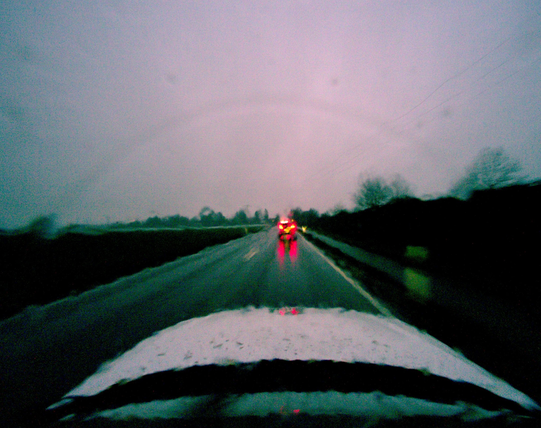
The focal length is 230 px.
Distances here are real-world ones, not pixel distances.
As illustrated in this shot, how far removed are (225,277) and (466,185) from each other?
31405mm

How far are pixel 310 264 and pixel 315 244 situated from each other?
336 inches

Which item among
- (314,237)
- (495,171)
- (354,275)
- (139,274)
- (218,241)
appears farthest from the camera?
(495,171)

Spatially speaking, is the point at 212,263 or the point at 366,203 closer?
the point at 212,263

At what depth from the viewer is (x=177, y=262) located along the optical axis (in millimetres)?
10787

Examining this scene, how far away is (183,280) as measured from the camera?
6.57 m

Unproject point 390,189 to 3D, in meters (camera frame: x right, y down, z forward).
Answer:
(16.67, -3.31, 30.82)

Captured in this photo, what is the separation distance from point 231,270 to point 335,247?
290 inches

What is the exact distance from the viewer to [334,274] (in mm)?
6550

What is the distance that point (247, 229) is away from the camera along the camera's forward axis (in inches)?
1375

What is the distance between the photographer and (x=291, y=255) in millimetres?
21287

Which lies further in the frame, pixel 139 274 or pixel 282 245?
pixel 282 245

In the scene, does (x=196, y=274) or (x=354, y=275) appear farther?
(x=196, y=274)

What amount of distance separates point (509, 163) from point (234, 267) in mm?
34450

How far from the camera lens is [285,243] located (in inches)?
847

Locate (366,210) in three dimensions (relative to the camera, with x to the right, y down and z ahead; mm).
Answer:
(11062, -409, 25534)

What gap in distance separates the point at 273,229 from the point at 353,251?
9954 mm

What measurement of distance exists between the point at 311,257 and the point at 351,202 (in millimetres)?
19554

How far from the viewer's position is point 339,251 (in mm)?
12058

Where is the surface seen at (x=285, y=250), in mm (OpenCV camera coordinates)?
(1440, 3383, 21371)

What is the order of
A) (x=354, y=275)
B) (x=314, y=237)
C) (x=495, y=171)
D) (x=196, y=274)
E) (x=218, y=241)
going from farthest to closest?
(x=495, y=171)
(x=314, y=237)
(x=218, y=241)
(x=196, y=274)
(x=354, y=275)

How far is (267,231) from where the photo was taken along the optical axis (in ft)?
70.8

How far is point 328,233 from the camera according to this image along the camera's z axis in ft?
103
